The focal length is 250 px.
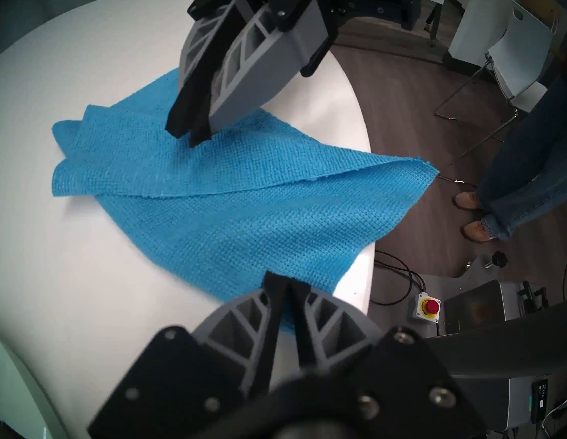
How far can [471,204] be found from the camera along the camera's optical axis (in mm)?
1008

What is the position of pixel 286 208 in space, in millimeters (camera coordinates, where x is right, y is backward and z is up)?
(2, -135, 6)

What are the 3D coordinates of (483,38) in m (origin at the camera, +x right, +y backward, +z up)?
(1.487, -1.424, 1.358)

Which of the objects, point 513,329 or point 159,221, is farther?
point 513,329

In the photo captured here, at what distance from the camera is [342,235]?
0.430 feet

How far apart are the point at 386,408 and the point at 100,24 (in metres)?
0.524

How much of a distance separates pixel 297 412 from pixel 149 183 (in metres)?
0.139

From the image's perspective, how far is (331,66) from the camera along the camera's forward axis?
223 mm

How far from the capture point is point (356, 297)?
4.83 inches

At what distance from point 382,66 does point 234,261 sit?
2.015 meters

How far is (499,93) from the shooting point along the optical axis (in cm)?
164.3

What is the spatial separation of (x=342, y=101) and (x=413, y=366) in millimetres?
194

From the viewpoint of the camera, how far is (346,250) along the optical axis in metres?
0.131

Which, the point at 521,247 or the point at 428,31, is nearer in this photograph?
the point at 521,247

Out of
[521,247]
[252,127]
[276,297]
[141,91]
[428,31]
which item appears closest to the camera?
[276,297]

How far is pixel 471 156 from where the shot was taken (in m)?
1.234

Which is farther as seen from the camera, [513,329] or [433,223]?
[433,223]

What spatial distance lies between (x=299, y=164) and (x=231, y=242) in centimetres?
6.4

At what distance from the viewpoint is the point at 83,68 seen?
227 millimetres

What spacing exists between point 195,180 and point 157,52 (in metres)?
0.195

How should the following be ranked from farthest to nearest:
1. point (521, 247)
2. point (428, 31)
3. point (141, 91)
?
point (428, 31) → point (521, 247) → point (141, 91)

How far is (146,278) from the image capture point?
0.121 m

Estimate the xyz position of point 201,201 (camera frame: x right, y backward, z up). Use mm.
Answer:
(-47, -141, 10)
